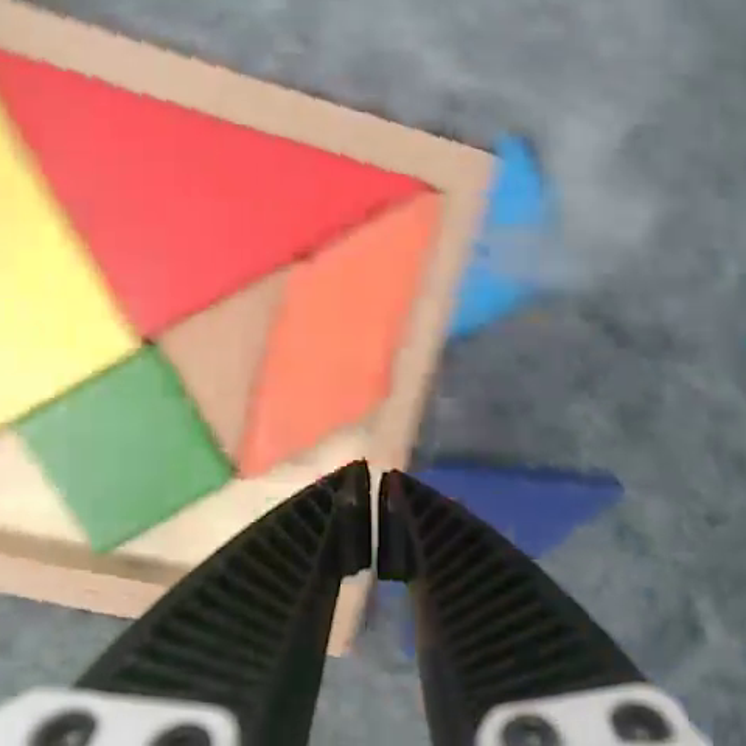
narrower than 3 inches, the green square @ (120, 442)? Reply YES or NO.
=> YES
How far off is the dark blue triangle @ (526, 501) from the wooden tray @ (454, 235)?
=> 0.065 metres
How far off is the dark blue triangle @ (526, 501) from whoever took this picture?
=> 0.168 metres
